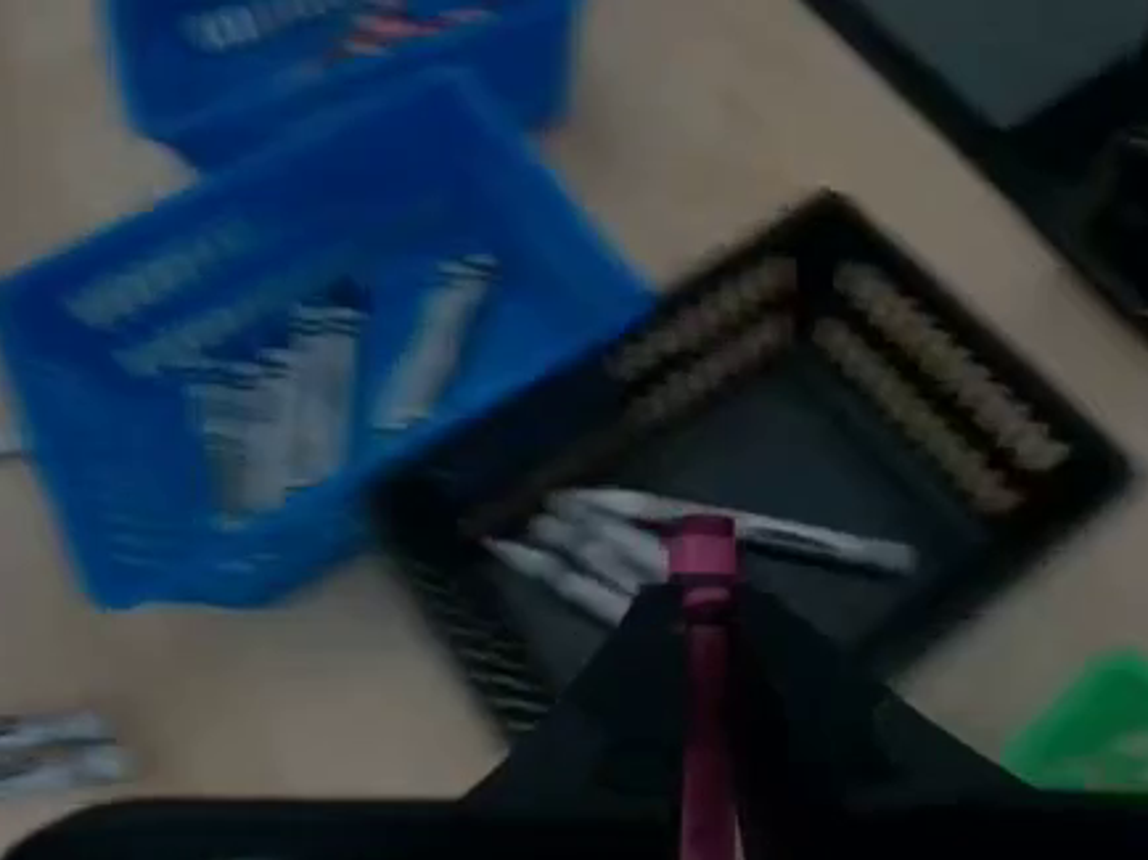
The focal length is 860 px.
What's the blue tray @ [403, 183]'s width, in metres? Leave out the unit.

0.150

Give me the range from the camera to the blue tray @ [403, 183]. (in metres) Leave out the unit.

0.276

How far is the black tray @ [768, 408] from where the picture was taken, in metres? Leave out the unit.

0.269

